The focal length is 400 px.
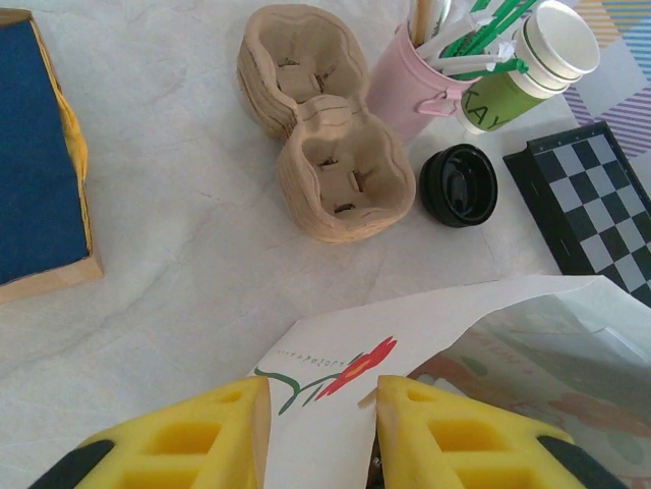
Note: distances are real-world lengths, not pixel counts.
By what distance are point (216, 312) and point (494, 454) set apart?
307 mm

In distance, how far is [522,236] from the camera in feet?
1.65

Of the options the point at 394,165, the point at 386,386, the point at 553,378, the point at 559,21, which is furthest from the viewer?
the point at 559,21

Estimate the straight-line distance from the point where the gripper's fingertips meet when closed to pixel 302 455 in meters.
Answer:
0.05

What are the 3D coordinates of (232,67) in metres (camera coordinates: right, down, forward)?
(-0.093, -0.189, 0.423)

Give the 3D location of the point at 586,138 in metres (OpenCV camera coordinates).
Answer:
(0.368, -0.149, 0.546)

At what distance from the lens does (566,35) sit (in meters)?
0.41

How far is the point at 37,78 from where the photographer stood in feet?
1.00

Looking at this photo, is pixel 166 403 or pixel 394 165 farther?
pixel 394 165

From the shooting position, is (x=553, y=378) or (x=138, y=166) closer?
(x=553, y=378)

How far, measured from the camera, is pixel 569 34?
0.41 m

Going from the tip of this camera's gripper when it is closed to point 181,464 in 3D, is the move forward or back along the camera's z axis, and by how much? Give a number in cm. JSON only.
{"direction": "back", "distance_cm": 3.5}

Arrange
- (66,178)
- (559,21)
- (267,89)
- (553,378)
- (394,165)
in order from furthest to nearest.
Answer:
(559,21)
(394,165)
(267,89)
(66,178)
(553,378)

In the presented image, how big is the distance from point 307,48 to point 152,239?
232mm

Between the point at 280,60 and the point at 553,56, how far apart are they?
0.27 m

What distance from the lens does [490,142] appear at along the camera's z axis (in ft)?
1.75

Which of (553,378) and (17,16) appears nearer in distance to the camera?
(553,378)

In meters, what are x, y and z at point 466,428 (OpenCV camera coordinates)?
(0.026, 0.032, 0.070)

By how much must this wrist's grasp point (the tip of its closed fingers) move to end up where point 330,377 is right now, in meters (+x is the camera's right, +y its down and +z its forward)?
(0.004, 0.022, 0.082)

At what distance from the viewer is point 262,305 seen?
358 millimetres

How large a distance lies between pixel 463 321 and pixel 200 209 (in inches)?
11.00

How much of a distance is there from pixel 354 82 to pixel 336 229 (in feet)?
0.48

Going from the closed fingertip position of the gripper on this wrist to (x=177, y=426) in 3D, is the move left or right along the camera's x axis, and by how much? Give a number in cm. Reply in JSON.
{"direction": "left", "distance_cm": 2.6}

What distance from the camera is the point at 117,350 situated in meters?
0.31

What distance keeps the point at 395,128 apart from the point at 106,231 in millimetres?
308

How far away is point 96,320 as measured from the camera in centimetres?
30.7

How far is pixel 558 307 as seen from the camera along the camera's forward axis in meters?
0.14
